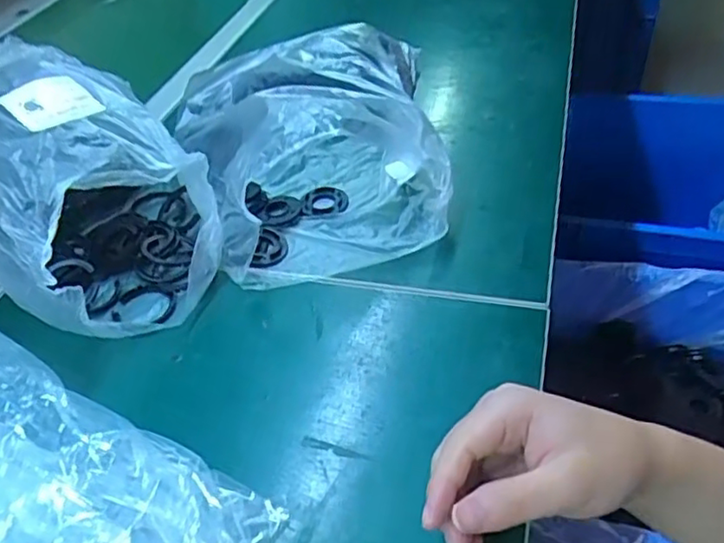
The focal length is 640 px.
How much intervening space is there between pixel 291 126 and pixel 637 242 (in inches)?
25.69

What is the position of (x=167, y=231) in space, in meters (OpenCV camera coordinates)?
(-0.171, -0.035, 0.556)

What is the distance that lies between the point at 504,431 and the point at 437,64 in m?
0.529

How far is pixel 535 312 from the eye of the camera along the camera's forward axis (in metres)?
0.474

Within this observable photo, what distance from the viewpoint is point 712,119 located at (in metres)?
1.148

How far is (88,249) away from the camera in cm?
53.0

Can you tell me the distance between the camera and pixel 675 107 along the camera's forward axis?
3.861 feet

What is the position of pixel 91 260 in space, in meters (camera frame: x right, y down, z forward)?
(-0.229, -0.010, 0.532)

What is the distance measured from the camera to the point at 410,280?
1.669 feet

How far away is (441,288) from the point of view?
1.642ft

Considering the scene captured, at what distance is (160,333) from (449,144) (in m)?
0.341

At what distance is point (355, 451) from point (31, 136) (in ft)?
1.105

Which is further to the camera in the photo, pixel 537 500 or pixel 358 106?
pixel 358 106

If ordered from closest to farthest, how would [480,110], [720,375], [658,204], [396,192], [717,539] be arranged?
[717,539] → [396,192] → [480,110] → [720,375] → [658,204]

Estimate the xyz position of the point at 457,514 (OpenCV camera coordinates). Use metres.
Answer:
(0.045, 0.115, 0.306)

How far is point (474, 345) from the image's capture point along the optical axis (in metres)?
0.457

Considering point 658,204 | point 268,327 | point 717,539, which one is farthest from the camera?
point 658,204

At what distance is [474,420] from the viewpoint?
327 mm

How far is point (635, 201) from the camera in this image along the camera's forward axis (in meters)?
1.191

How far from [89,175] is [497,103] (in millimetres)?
434

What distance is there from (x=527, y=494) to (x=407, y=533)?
82mm

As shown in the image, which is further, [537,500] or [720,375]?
[720,375]

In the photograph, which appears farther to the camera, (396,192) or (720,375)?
(720,375)
